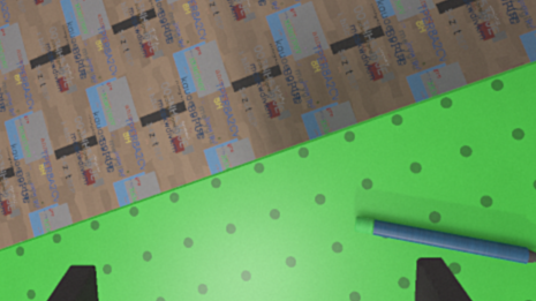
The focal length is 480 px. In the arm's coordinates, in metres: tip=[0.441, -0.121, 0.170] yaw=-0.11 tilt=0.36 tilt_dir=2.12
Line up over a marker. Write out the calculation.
Marker: at (448, 241)
Spot straight below the gripper: (331, 181)
Gap right in the image ~ 0.081 m
Gap up in the image ~ -0.040 m
Image right, in the arm's axes = (cos(yaw), sin(yaw)) = (cos(-0.11), sin(-0.11)) = (0.994, -0.110)
Image up, in the arm's axes = (-sin(yaw), cos(yaw)) = (0.110, 0.994)
Move = gap right * image right + gap up * image up = 0.081 * (0.994, -0.110) + (-0.040) * (0.110, 0.994) = (0.076, -0.049) m
New position = tip + move = (0.441, -0.121) + (0.076, -0.049) = (0.517, -0.170) m
Length of the move = sqrt(0.076**2 + (-0.049)**2) = 0.090 m
Lined up to begin with (within 0.02 m)? 0.090 >= 0.02, so no
